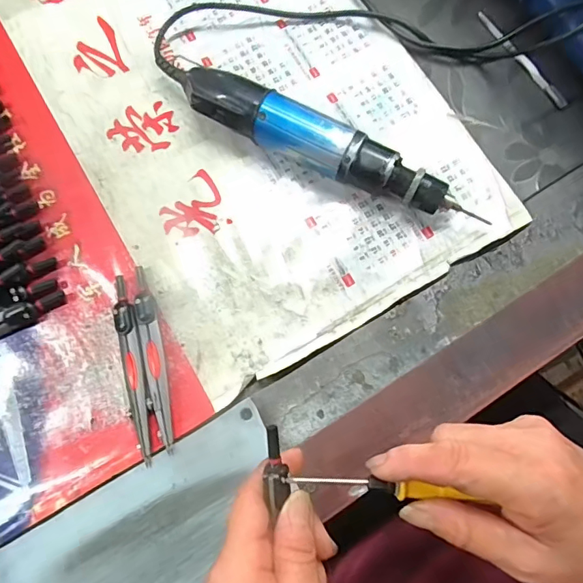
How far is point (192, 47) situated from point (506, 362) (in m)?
0.351

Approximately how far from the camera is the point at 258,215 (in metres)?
0.361

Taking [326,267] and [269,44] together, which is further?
[269,44]

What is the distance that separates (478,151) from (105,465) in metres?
0.359

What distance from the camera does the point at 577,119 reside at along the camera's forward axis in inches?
15.05

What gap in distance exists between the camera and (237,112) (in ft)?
1.117

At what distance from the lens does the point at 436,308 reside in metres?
0.345

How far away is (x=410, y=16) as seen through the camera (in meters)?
0.407

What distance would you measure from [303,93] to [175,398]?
0.853 ft

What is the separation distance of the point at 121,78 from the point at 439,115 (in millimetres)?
261

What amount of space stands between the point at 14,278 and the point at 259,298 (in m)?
0.175

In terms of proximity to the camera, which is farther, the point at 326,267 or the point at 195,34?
the point at 195,34

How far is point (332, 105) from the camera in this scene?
0.383 m

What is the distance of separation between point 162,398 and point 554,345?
0.913 feet

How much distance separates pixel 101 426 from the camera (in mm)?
326

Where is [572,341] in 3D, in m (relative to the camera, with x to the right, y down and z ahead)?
(0.200, 0.035, 0.334)

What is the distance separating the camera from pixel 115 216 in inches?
14.20

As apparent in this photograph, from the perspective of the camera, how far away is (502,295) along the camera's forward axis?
13.67 inches

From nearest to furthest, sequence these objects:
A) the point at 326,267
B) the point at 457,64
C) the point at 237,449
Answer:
the point at 237,449, the point at 326,267, the point at 457,64

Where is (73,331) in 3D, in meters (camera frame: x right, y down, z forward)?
(-0.158, 0.029, 0.342)

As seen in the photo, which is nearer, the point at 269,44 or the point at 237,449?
the point at 237,449

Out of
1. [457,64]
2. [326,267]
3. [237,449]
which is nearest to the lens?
[237,449]

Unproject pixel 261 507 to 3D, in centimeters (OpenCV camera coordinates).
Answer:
(-1.6, 11.2, 24.4)
